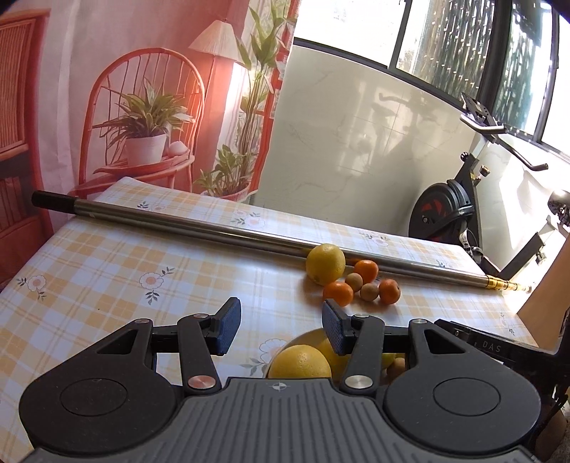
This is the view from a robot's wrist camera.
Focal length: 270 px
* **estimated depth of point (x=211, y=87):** 0.739 m
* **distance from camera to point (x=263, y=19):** 0.734 m
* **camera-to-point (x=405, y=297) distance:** 0.393 m
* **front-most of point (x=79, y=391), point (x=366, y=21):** Point (x=79, y=391)
